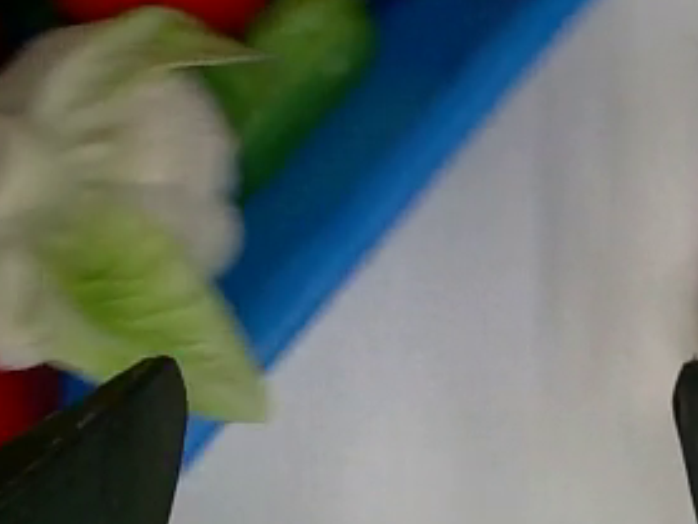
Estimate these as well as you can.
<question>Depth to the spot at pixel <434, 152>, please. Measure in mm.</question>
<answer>301 millimeters</answer>
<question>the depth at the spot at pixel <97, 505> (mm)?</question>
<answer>114 millimeters</answer>
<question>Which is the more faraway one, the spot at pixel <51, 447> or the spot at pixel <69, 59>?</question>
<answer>The spot at pixel <69, 59></answer>
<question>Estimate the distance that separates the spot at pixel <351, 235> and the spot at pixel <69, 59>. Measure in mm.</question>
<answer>100 millimeters</answer>
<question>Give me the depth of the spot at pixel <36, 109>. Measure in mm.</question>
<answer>300 millimeters</answer>
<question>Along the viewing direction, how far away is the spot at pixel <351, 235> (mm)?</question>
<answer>299 millimeters</answer>
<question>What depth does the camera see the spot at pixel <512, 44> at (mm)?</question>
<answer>303 millimeters</answer>
